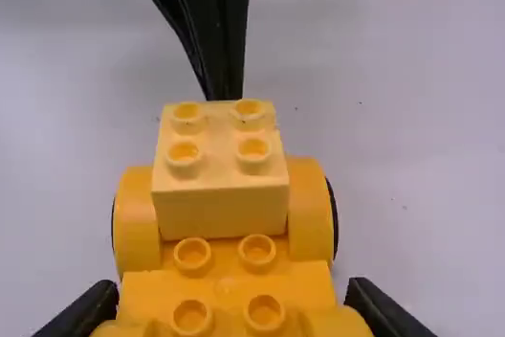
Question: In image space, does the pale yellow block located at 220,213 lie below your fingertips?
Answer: no

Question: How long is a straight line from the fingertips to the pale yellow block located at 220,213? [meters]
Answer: 0.024

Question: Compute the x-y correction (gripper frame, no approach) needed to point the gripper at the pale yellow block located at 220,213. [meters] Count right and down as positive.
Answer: -0.004, -0.023

